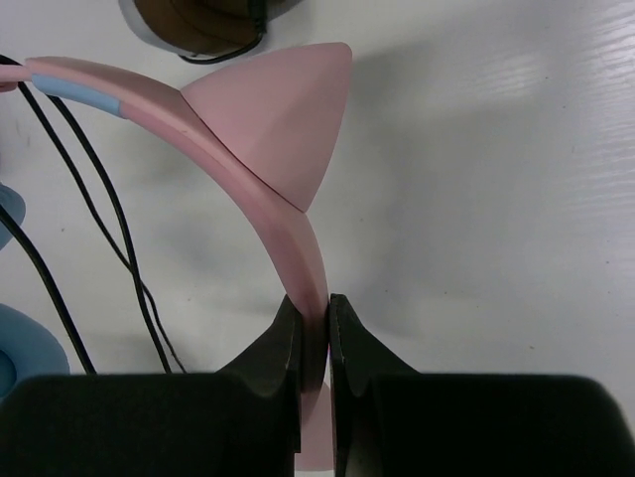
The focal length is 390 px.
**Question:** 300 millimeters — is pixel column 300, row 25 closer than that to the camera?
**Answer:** yep

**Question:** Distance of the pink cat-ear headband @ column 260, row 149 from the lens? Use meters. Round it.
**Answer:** The depth is 0.10 meters.

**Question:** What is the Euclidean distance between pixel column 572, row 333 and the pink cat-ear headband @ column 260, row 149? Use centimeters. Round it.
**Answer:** About 20 centimeters apart.

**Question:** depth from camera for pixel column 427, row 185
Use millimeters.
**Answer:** Looks like 219 millimeters.

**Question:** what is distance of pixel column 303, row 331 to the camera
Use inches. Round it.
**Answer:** Roughly 5 inches.

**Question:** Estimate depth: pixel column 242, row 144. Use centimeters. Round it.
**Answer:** Approximately 10 centimeters.

